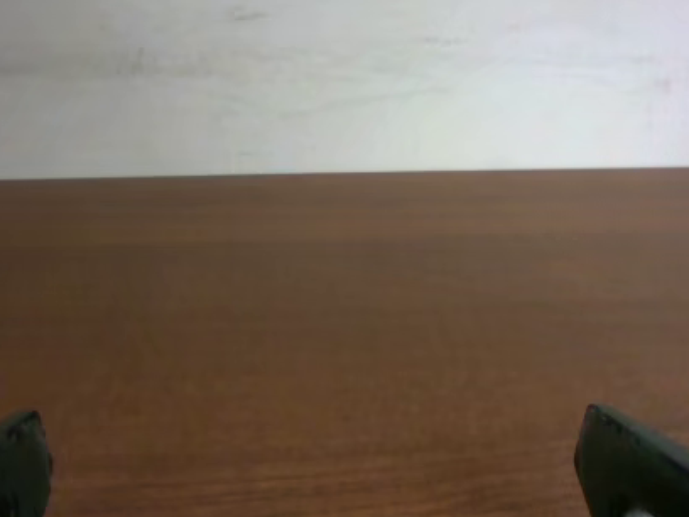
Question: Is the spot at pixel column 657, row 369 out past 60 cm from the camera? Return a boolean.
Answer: False

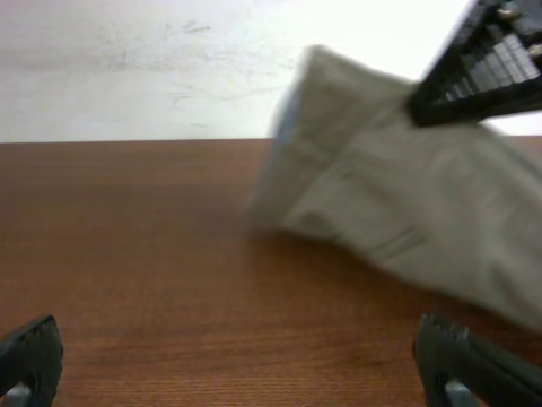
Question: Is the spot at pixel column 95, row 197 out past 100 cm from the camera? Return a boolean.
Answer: False

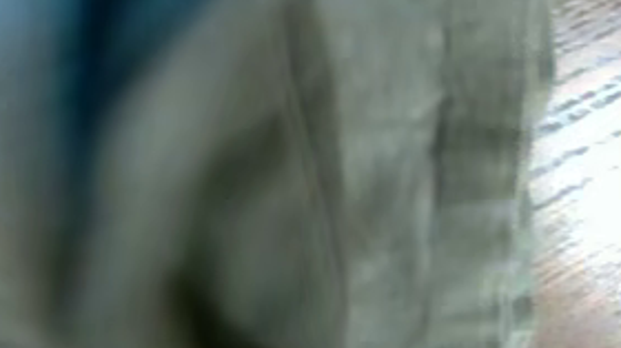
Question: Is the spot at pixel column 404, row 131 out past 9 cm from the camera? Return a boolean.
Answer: True

